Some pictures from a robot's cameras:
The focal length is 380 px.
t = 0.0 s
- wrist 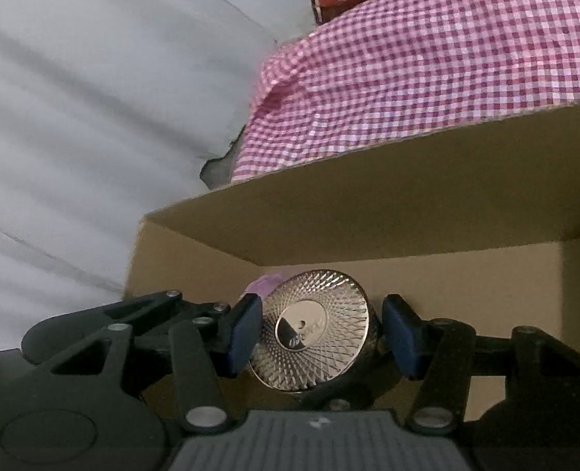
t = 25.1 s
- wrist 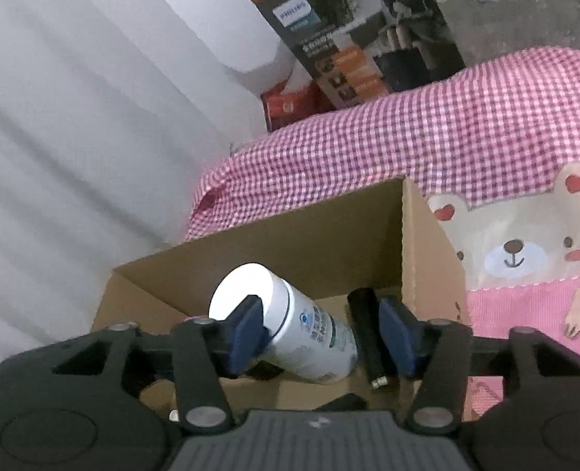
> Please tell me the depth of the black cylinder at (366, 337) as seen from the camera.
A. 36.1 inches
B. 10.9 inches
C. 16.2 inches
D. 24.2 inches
B. 10.9 inches
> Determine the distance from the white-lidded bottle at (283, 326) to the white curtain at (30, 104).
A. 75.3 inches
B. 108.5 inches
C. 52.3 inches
C. 52.3 inches
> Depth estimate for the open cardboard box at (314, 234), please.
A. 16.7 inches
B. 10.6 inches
B. 10.6 inches
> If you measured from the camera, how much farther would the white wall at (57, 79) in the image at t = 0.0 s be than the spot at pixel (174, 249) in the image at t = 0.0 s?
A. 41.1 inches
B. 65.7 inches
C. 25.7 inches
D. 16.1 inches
C. 25.7 inches
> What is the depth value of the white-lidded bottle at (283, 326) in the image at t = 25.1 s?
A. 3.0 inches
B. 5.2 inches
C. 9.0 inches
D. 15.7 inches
C. 9.0 inches
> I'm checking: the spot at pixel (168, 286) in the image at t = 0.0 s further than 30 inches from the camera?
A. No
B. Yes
A. No
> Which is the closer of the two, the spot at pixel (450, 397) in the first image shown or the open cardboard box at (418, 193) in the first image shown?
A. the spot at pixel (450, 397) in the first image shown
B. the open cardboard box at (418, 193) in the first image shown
A. the spot at pixel (450, 397) in the first image shown
